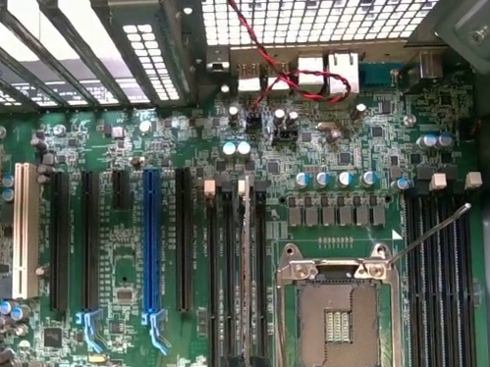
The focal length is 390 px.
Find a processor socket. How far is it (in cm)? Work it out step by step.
Position in the image: (333, 322)
Edge pixels: (275, 320), (401, 320)
Span in pixels = 401 - 275 = 126 px
True span ≈ 7.8 cm
Distance = focal length · true span / span in pixels = 390 · 7.8 / 126 = 24.1 cm
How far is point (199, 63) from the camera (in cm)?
23.6
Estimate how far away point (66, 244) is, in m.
0.251
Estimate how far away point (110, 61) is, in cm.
19.6
